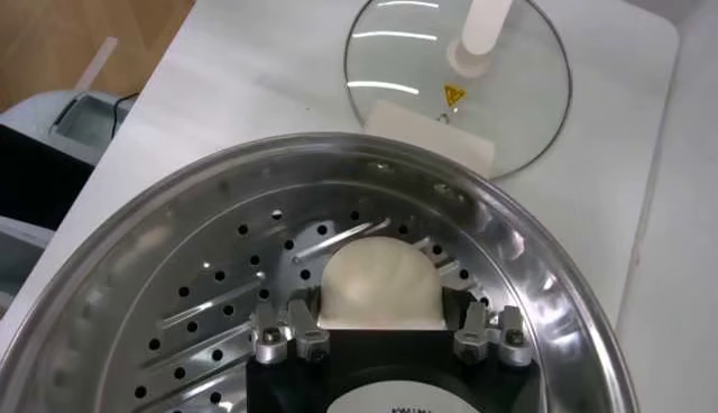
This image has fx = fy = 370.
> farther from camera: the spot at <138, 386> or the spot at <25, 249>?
the spot at <25, 249>
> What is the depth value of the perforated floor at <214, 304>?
240 millimeters
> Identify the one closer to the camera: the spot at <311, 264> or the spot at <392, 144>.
the spot at <392, 144>
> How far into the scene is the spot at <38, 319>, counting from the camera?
166 millimeters
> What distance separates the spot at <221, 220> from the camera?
250 millimeters
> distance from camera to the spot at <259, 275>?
246 millimeters
